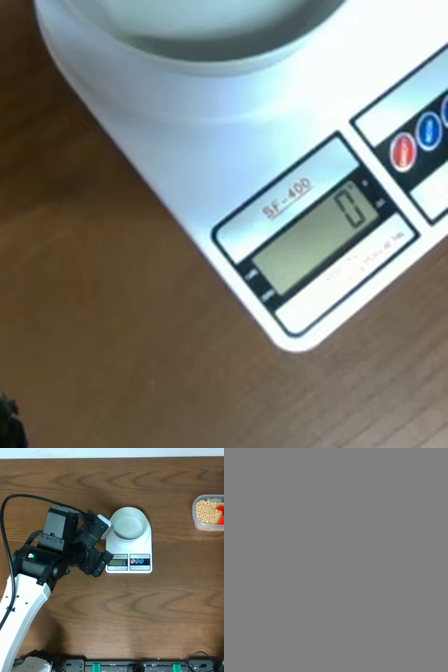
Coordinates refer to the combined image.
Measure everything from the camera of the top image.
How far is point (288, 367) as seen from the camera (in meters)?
0.300

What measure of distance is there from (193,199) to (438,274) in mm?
109

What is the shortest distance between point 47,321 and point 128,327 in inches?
1.32

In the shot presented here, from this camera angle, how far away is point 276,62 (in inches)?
10.24

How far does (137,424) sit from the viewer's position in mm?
301

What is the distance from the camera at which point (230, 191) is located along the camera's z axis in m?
0.290

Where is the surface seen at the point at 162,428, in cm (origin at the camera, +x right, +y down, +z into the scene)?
(-2.4, 8.2, 30.0)

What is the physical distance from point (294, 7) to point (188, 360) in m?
0.149

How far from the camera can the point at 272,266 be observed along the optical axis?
11.36 inches

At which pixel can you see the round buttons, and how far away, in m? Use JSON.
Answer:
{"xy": [428, 128], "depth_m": 0.292}

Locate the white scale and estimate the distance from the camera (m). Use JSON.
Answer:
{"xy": [438, 34], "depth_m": 0.295}

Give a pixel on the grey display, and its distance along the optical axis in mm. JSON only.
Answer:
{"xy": [319, 241], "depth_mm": 289}

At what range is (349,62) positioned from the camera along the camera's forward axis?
294mm

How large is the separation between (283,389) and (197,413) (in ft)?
0.119

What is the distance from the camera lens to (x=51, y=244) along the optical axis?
31.3cm

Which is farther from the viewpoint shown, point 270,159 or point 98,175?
point 98,175

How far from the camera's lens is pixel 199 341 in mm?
304

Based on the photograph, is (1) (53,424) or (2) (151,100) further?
(1) (53,424)

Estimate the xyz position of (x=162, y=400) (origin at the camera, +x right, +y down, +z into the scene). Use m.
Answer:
(-0.024, 0.071, 0.302)
